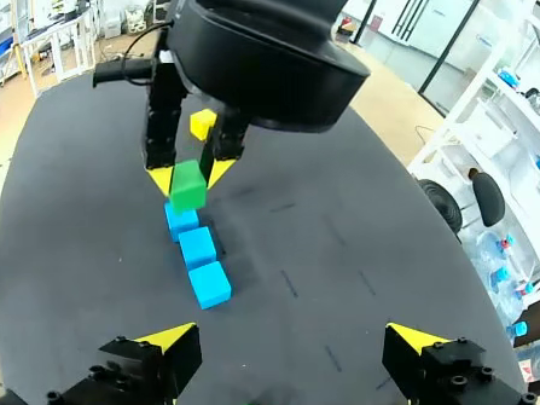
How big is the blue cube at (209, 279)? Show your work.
Real size ≈ 3.5 cm
Edges: (204, 266), (218, 304)
Size in pixels = √((218 − 204)² + (304 − 266)²) = 40 px
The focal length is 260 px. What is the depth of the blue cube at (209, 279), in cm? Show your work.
Distance = focal length × real size / size in pixels = 260 × 3.5 / 40 = 22.8 cm
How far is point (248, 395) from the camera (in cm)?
19.5
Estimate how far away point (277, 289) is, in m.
0.254
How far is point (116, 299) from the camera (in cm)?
19.8
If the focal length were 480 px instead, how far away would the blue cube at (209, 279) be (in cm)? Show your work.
Distance = focal length × real size / size in pixels = 480 × 3.5 / 40 = 42.0 cm
